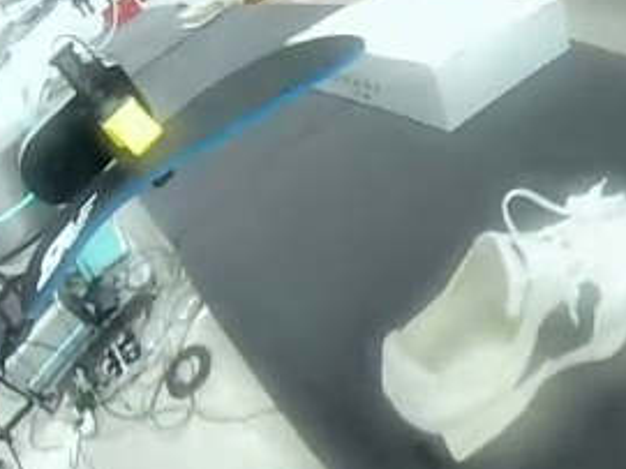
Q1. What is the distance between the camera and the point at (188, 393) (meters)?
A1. ~1.560 meters

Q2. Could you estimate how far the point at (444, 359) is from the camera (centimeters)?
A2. ~31.9 centimeters

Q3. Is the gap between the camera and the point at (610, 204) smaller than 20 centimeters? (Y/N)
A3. N

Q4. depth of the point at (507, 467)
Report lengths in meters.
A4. ~0.317 meters

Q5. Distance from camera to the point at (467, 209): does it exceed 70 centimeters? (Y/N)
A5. N

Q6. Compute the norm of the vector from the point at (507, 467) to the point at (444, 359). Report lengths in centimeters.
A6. ~10.5 centimeters

